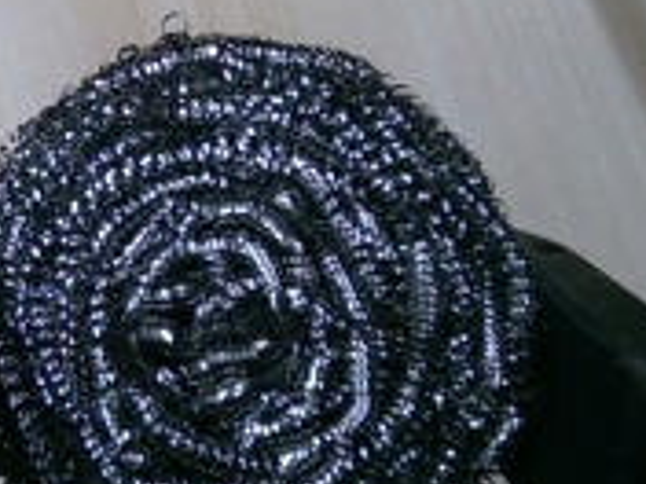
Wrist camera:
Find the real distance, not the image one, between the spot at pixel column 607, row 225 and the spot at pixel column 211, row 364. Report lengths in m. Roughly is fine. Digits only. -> 0.11
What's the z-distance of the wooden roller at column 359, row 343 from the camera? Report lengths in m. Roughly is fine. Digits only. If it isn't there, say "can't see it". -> can't see it
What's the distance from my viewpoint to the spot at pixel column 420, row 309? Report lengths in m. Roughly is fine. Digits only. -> 0.07
